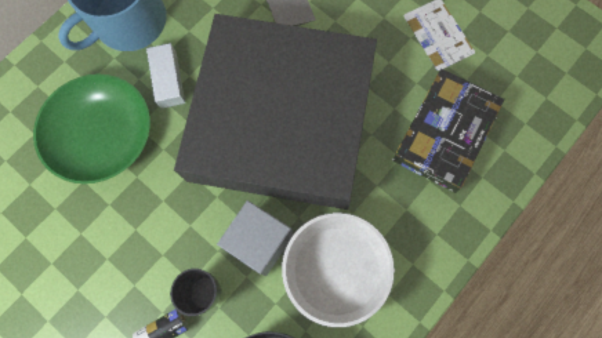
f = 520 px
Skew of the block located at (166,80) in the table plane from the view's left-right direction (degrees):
77
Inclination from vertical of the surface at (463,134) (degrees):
90
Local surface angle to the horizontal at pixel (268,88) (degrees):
0
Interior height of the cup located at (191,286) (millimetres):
53
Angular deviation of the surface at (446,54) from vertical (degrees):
90
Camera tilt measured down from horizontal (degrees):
75
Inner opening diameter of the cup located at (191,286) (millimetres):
41
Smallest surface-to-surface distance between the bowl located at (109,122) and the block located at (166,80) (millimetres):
11
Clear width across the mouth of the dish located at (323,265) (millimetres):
106
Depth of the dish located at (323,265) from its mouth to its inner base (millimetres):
42
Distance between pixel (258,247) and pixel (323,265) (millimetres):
83
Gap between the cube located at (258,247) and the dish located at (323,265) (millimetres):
5
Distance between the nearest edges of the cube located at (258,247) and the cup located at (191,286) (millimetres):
27
